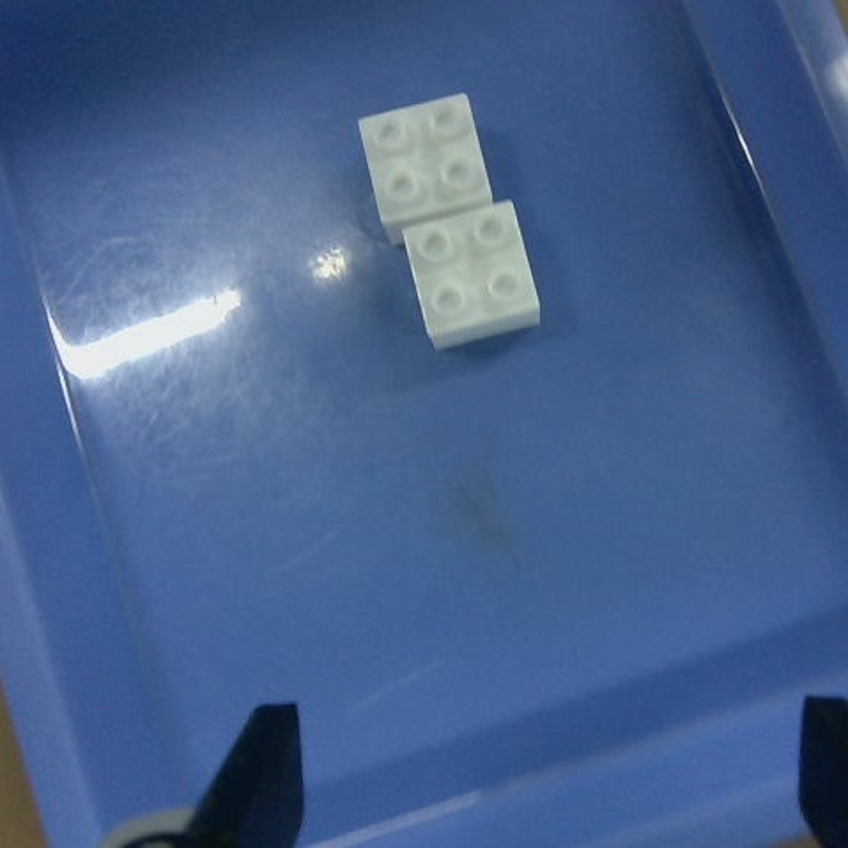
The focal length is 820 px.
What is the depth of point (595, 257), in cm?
24.7
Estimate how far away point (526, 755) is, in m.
0.233
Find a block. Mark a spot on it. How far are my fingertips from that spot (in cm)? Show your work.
Where the fingertips would meet: pixel (547, 725), depth ≈ 16.0 cm
Block: pixel (420, 147), depth ≈ 23.2 cm
Ahead = object depth - fingertip depth = 23.2 - 16.0 = 7.2 cm
Right of the fingertips ≈ -3.1 cm
Down from the fingertips ≈ -13.7 cm
Distance = √(ahead² + right² + down²) = √(7.2² + (-3.1)² + (-13.7)²) = 15.8 cm
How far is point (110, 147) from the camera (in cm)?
26.1
